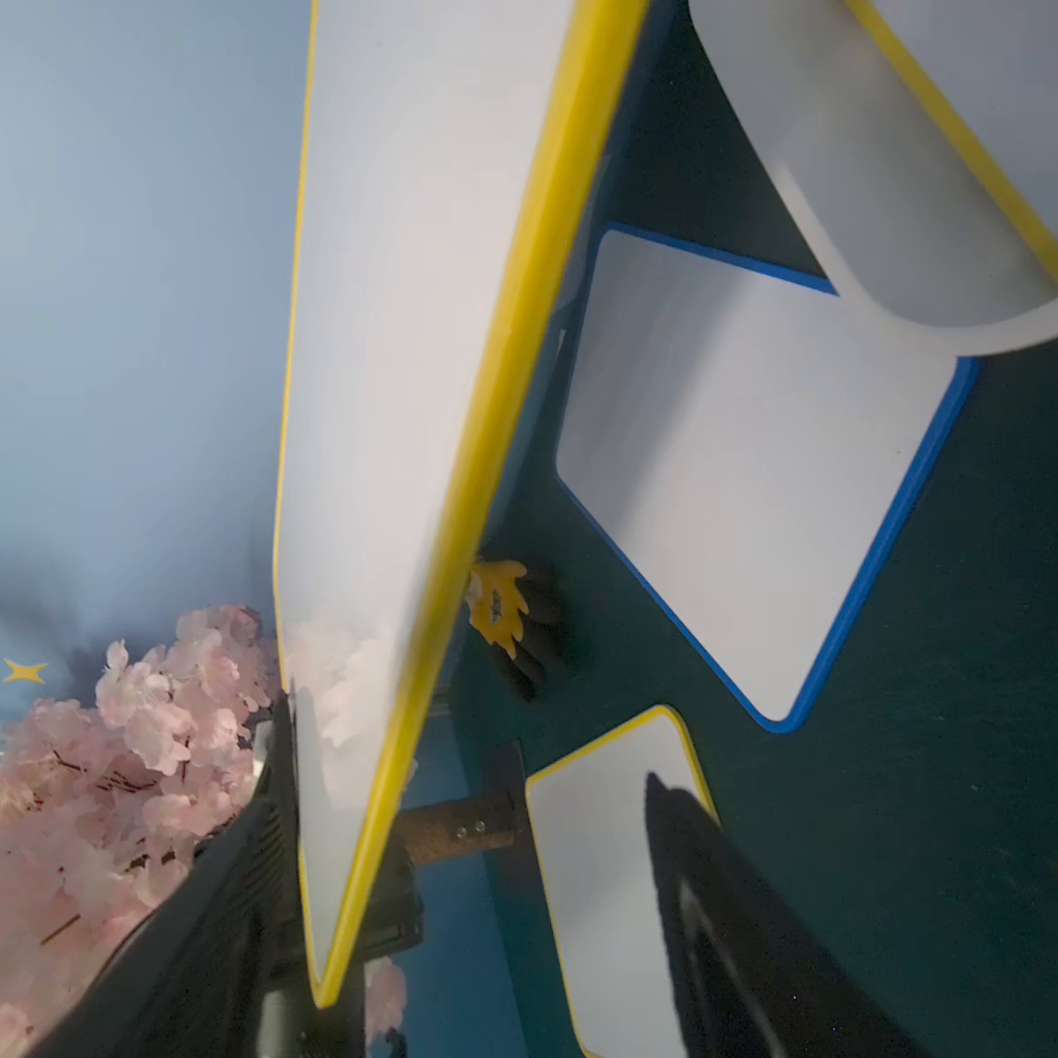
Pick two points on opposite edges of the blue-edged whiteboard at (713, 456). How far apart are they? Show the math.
True span ≈ 20.0 cm
Edge pixels: (648, 587), (805, 276)
Span in pixels = √((805 - 648)² + (587 - 276)²) = 348 px
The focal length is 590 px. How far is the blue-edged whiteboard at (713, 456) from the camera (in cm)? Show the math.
Depth = focal length × true span / span in pixels = 590 × 20.0 / 348 = 33.9 cm
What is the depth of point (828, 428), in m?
0.284
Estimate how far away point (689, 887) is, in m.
0.088
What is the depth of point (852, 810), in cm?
27.6
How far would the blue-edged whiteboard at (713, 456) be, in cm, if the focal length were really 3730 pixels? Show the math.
Depth = focal length × true span / span in pixels = 3730 × 20.0 / 348 = 214.4 cm
